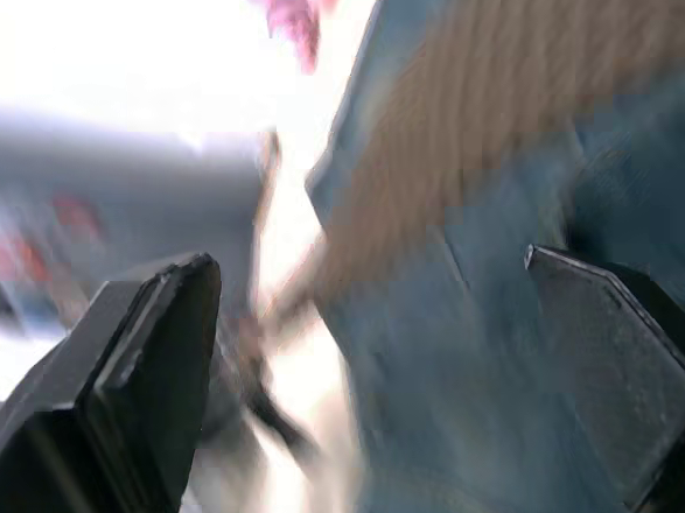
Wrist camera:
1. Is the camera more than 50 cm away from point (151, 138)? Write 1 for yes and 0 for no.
1
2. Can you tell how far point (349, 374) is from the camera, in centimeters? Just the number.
28.7
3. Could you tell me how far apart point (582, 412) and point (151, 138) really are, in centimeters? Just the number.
95.3
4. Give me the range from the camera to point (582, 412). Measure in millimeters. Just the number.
81
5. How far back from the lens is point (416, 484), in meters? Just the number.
0.218
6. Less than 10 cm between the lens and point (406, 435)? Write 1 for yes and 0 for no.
0
